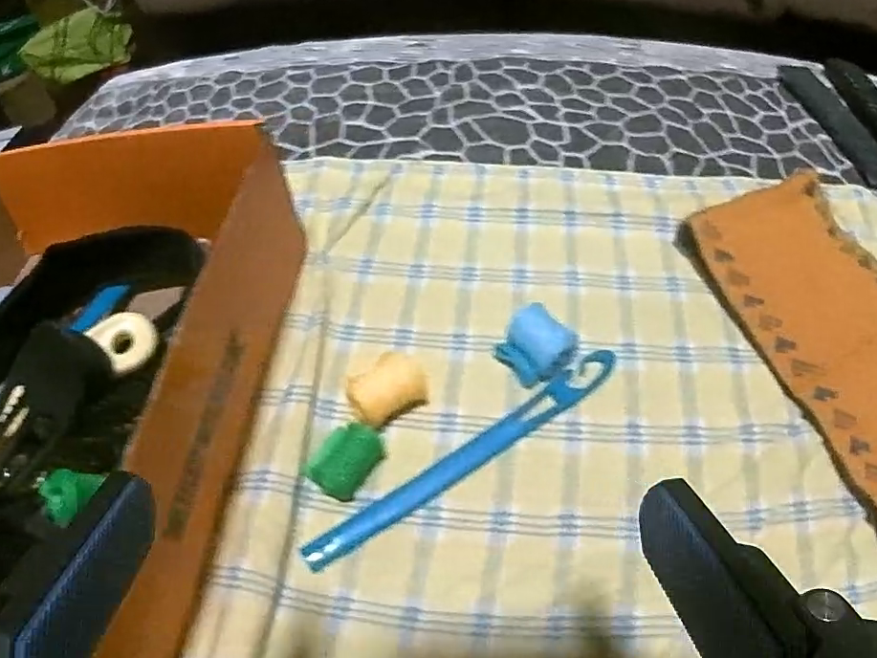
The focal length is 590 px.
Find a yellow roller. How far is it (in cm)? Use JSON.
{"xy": [383, 389], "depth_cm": 26.5}
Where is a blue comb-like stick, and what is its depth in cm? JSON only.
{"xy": [460, 461], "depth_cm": 25.3}
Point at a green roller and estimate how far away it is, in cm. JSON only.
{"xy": [345, 461], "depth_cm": 24.7}
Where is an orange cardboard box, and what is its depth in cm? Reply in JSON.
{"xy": [221, 361], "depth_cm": 23.8}
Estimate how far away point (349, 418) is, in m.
0.28
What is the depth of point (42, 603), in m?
0.06
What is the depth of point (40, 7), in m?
1.10
